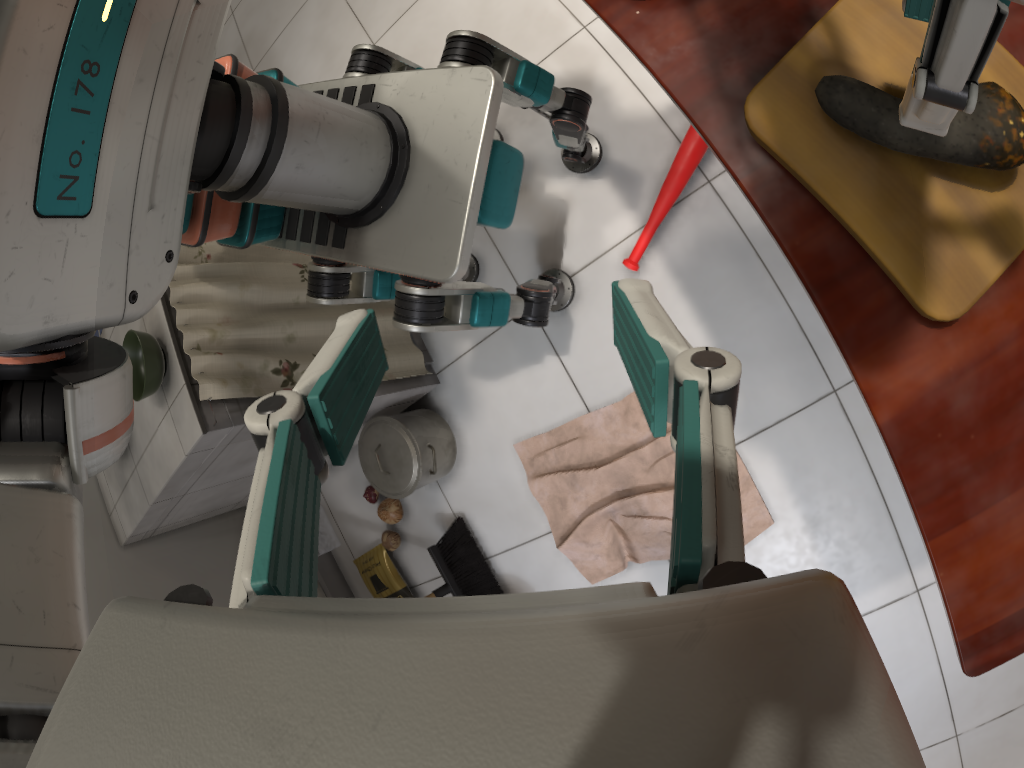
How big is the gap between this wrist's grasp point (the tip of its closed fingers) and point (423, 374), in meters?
1.159

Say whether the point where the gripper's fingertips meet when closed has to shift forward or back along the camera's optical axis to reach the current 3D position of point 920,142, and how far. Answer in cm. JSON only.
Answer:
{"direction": "forward", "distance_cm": 4.7}

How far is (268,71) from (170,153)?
0.459m

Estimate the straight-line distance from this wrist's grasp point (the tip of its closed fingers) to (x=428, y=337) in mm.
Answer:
1255

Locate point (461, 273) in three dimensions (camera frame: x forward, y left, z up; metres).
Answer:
(0.683, 0.066, 0.144)

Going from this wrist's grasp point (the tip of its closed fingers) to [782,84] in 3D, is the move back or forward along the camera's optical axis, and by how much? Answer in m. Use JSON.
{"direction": "forward", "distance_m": 0.105}

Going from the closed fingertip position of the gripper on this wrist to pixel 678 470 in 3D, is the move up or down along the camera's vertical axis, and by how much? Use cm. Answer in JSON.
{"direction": "down", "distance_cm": 2.9}

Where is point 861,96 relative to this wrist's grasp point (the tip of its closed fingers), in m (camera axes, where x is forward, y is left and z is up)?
(0.057, -0.207, 0.152)

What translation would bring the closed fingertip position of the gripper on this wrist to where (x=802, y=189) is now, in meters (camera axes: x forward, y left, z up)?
(0.128, -0.198, 0.116)

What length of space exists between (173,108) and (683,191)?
95.8 cm

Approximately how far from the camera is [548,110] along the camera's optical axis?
0.837 metres

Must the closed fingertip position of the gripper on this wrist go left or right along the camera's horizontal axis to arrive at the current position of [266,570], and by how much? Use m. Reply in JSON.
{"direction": "left", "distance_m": 0.037}

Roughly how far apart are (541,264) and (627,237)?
216mm

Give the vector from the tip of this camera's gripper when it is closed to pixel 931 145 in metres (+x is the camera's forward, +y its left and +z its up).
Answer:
(0.043, -0.244, 0.123)

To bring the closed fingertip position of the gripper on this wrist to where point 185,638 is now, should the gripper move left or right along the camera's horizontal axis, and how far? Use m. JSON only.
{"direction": "left", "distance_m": 0.033}

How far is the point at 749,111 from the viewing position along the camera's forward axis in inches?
11.47

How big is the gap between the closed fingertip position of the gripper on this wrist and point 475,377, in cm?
117.6

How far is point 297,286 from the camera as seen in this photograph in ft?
3.528

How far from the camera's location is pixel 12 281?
24.3 centimetres

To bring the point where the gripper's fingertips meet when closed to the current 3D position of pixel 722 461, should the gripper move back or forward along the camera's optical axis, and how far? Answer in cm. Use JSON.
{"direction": "back", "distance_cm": 7.1}
